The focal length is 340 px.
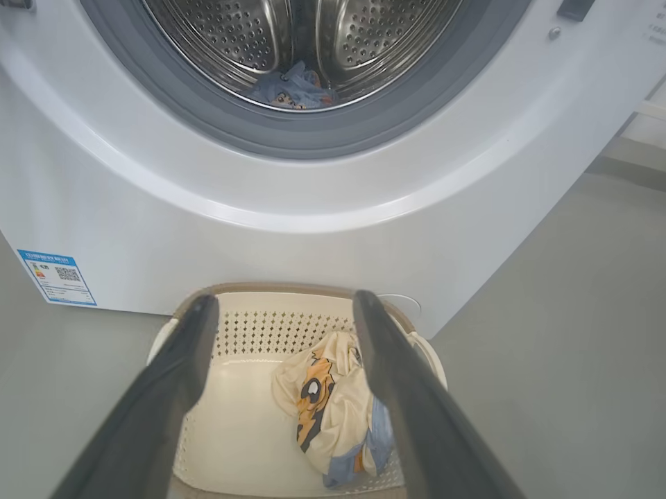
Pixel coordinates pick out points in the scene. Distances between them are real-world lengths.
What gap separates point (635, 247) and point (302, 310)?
944 mm

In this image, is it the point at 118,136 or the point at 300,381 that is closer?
the point at 118,136

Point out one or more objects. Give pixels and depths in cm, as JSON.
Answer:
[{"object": "blue label", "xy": [58, 276], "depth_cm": 38.9}]

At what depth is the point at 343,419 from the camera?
369 mm

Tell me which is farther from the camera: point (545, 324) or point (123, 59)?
point (545, 324)

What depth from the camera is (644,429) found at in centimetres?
57.1

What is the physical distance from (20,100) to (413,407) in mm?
337

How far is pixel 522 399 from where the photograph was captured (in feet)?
1.810

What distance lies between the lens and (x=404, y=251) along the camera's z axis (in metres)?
0.406

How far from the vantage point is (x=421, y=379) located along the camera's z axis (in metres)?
0.077

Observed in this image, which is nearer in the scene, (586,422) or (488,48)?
(488,48)

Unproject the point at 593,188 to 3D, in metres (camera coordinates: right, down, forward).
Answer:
(0.792, -0.188, 1.112)

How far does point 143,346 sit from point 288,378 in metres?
0.206

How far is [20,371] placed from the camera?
1.268ft

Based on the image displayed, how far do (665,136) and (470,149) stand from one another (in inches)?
55.05

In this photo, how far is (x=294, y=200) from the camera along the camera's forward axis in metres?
0.353

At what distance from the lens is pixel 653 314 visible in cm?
76.8

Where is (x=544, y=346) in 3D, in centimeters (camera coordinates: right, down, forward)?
(36.4, 16.9, 63.3)
